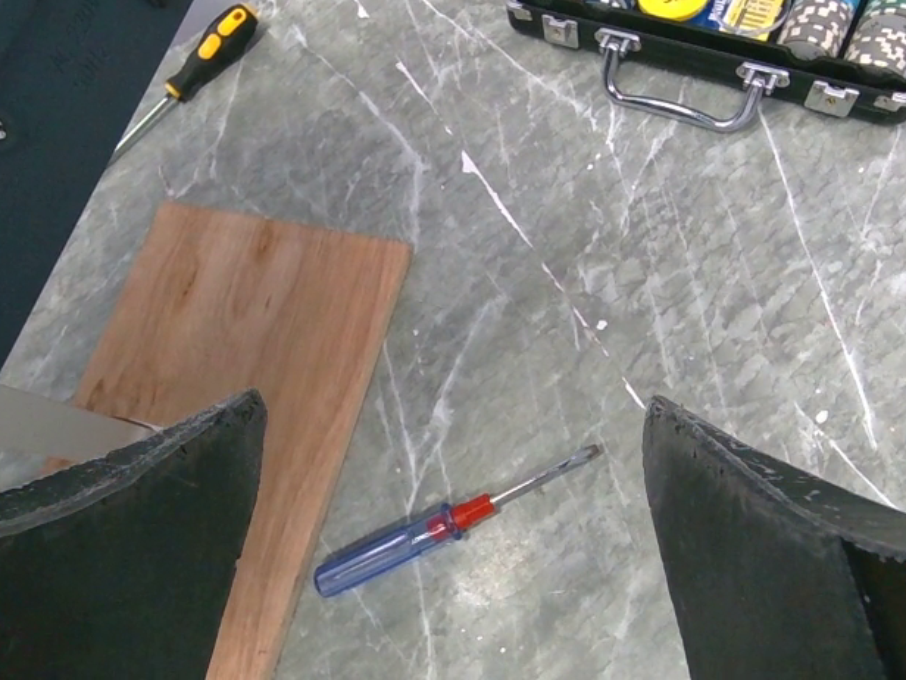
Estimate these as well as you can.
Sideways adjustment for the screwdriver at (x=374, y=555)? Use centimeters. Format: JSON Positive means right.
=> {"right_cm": -5.8}
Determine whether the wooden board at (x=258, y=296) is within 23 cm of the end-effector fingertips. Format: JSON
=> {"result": false}
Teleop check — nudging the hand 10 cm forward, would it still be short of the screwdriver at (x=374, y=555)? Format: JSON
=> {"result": false}
